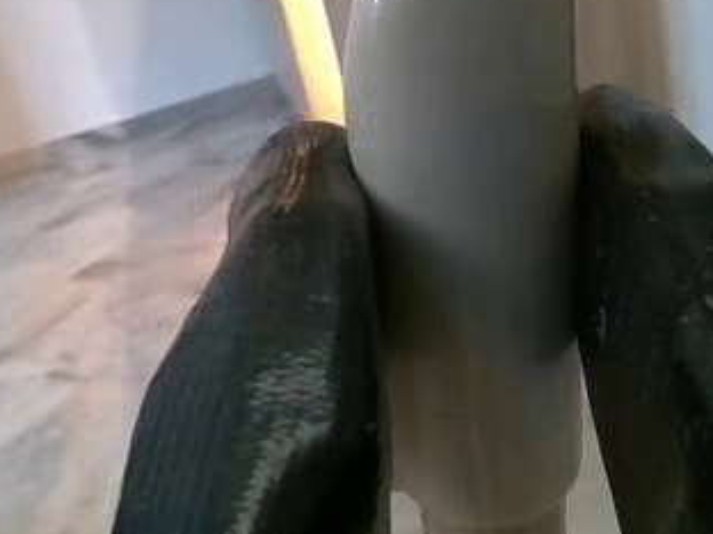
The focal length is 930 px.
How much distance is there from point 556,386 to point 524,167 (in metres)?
0.025

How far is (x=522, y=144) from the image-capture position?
7.7 cm

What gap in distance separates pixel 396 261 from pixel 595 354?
2.0 centimetres

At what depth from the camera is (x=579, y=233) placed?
0.082 metres

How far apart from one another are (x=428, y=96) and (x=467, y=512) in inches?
1.96

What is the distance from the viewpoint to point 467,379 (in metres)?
0.090

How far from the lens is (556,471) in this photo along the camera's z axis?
0.102m

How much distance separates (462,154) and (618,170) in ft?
0.042

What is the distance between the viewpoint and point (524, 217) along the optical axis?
80mm

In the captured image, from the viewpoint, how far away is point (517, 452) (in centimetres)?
9.6

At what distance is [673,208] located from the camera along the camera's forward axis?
0.213 feet

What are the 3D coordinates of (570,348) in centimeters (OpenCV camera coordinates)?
(2.1, 0.8, 8.9)

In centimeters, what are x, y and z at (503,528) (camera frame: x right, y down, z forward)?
(1.6, 2.8, 10.4)

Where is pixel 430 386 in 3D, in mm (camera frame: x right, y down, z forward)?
(7, 11, 90)

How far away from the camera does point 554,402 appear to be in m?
0.093

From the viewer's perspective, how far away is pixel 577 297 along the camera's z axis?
84mm

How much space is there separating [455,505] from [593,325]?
1.40 inches
